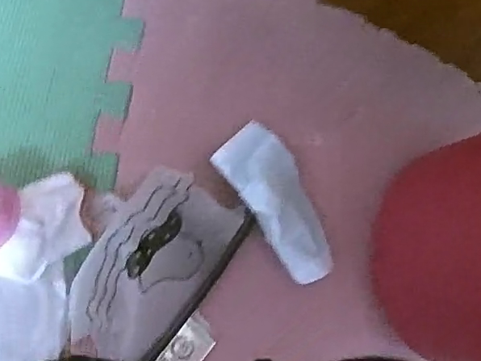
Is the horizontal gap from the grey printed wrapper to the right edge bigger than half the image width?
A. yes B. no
A
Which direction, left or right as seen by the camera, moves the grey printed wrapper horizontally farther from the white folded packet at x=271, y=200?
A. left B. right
A
